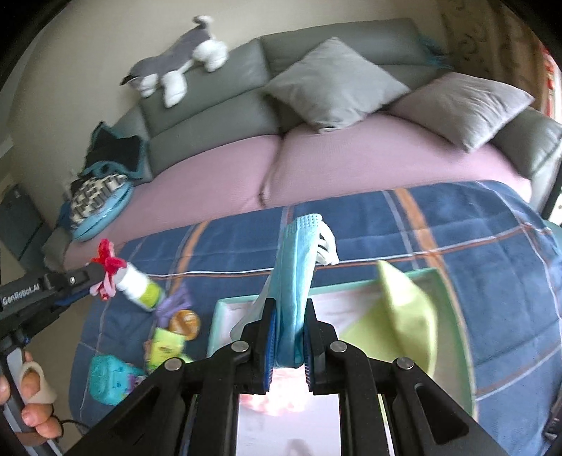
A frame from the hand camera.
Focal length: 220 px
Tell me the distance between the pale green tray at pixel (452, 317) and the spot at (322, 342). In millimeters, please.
205 millimetres

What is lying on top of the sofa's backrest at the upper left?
A grey and white plush toy

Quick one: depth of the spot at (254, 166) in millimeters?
680 millimetres

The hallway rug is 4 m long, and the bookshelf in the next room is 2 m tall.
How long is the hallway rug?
4 m

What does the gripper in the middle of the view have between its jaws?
It is holding a piece of light blue fabric.

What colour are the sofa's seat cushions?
Dusty pink

